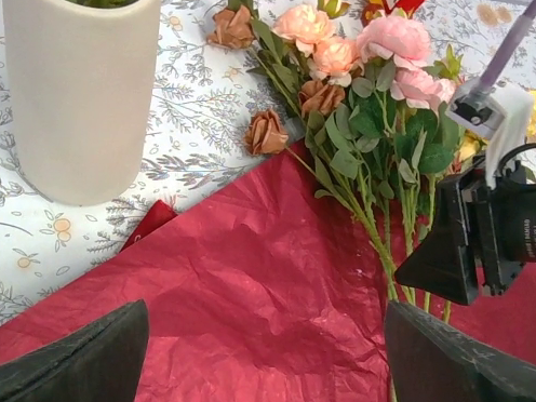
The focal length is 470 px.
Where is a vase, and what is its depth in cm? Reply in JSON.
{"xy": [81, 99], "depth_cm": 26.4}
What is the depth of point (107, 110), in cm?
27.9
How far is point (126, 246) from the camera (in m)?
0.389
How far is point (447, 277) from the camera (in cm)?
37.6
